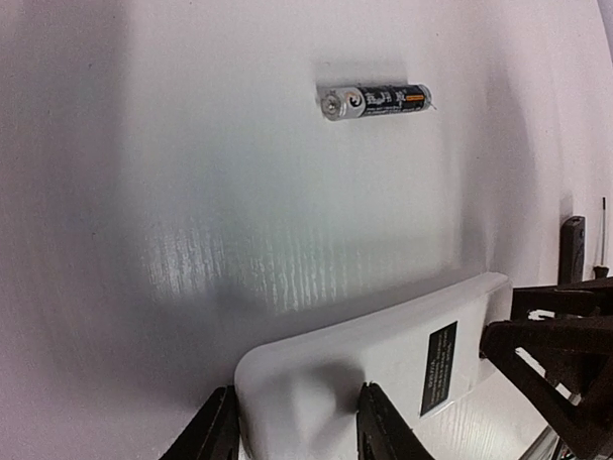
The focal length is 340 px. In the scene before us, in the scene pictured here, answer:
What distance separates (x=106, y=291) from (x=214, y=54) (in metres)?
0.07

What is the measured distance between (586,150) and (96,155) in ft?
1.17

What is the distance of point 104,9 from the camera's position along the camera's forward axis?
6.7 cm

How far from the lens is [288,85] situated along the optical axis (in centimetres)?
9.5

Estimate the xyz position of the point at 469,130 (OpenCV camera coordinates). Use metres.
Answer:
(0.073, -0.044, 0.139)

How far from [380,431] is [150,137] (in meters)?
0.09

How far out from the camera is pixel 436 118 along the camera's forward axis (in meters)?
0.13

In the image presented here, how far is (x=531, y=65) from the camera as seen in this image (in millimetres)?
173

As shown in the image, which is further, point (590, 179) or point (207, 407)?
point (590, 179)

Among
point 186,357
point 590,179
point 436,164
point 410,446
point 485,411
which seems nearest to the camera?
point 410,446

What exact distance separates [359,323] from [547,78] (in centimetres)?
22.3

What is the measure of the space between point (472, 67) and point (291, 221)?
119 millimetres

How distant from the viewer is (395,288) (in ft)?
0.41

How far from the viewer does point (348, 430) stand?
9.5cm

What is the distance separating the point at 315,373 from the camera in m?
0.09

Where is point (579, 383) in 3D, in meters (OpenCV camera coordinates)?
(0.119, 0.067, 0.107)

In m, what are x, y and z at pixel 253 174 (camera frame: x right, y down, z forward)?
(-0.014, -0.015, 0.093)

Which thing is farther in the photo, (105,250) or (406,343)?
(406,343)

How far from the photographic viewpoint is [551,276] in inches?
8.24

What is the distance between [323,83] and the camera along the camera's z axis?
0.331ft

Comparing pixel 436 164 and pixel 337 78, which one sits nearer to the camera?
pixel 337 78

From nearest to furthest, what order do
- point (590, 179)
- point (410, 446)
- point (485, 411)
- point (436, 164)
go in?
point (410, 446) → point (436, 164) → point (485, 411) → point (590, 179)

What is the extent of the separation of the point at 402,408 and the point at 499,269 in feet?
0.32
